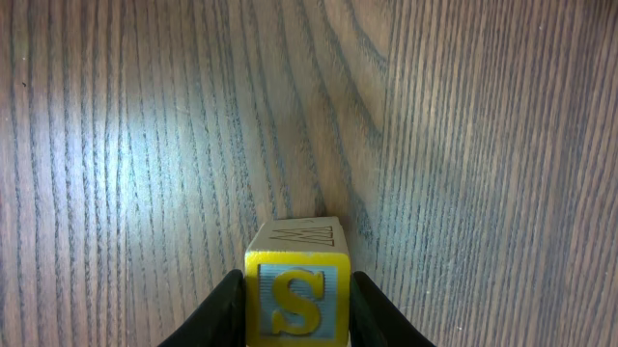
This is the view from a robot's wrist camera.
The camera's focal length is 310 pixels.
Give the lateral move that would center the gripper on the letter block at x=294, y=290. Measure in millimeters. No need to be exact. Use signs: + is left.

3

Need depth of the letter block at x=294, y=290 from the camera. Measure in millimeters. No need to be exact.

83

